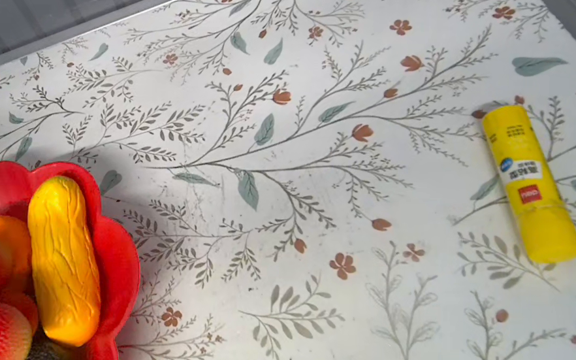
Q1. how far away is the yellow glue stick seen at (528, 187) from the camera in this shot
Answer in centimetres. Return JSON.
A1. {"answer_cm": 32.5}

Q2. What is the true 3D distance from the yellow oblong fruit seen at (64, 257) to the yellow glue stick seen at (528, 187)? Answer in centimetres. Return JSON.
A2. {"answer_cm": 30.7}

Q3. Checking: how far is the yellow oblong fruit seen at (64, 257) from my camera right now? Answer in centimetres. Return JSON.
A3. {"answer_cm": 29.2}

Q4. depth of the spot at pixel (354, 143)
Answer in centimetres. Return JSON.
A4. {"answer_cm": 37.8}

